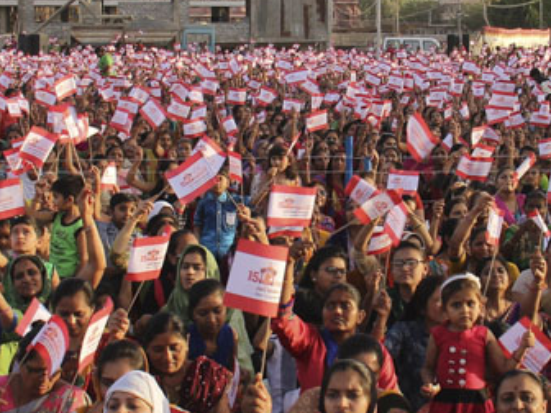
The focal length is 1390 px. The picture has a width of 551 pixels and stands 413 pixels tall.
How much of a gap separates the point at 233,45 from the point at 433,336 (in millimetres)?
57209

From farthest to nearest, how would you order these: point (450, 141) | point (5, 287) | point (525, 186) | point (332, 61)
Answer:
point (332, 61) → point (450, 141) → point (525, 186) → point (5, 287)

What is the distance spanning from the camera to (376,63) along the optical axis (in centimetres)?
2866

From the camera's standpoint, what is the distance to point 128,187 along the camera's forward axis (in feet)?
38.8

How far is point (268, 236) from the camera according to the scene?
7.82 m

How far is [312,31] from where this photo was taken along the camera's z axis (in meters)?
63.0

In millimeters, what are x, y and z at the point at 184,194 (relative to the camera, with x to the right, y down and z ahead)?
(-577, -79, 8834)

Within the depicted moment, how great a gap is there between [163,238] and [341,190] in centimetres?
536

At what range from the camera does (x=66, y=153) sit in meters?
12.5

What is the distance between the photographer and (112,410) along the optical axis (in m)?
4.34

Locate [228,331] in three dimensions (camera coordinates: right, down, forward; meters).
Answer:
(-0.20, 0.54, 6.02)

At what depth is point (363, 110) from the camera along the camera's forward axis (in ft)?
58.0

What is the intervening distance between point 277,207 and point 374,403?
10.7ft

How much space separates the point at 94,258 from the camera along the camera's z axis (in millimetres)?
7474

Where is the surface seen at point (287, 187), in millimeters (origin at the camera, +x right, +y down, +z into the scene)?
(70, -108, 7935)

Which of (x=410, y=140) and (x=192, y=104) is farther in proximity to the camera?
(x=192, y=104)

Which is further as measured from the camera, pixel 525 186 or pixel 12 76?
pixel 12 76

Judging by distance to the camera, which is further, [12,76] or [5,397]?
[12,76]

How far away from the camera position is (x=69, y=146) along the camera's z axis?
11629 millimetres

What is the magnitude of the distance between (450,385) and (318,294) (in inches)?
46.1

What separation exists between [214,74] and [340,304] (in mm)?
19527

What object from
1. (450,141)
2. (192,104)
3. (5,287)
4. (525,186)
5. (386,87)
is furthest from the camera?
(386,87)

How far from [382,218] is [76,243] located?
5.89 feet
